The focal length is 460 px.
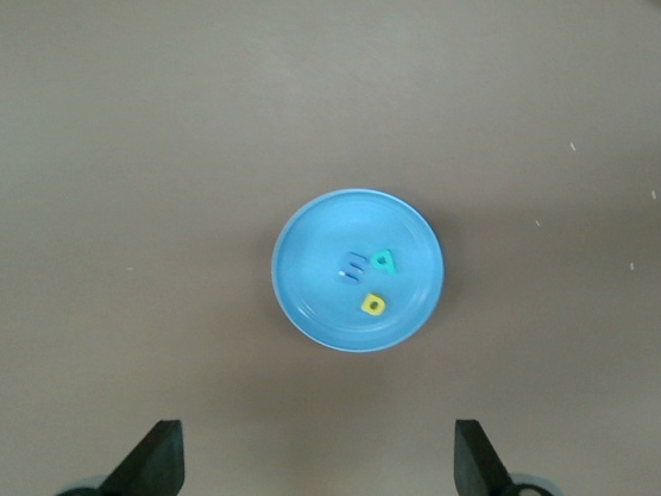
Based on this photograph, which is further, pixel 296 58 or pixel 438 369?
pixel 438 369

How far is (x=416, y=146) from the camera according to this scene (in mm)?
519

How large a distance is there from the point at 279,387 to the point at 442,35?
1.520 feet

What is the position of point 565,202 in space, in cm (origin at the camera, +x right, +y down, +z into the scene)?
(27.3, -5.3, 52.3)

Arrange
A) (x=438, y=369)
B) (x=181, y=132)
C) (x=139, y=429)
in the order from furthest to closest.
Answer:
1. (x=139, y=429)
2. (x=438, y=369)
3. (x=181, y=132)

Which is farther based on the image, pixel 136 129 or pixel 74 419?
pixel 74 419

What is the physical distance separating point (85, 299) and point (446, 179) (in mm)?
469

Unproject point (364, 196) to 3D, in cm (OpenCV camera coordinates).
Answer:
(3.9, -5.8, 52.2)

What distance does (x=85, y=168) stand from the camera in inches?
21.57

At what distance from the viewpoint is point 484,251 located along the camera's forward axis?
54.2cm

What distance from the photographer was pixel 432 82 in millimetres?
502

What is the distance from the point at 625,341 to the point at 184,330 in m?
0.557

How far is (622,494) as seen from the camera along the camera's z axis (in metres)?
0.609

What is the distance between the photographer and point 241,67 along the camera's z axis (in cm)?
51.1

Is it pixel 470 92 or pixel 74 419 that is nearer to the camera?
pixel 470 92

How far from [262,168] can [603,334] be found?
18.35 inches

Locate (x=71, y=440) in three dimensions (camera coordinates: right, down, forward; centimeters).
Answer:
(-35.6, 26.5, 63.9)

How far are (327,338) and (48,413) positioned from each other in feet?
1.320

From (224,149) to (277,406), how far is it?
13.16 inches

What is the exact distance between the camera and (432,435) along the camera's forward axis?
0.605m

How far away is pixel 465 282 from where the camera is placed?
0.553 m

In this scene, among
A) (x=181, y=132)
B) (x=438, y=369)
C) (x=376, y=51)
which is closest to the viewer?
(x=376, y=51)

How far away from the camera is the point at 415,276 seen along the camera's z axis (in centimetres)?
54.4
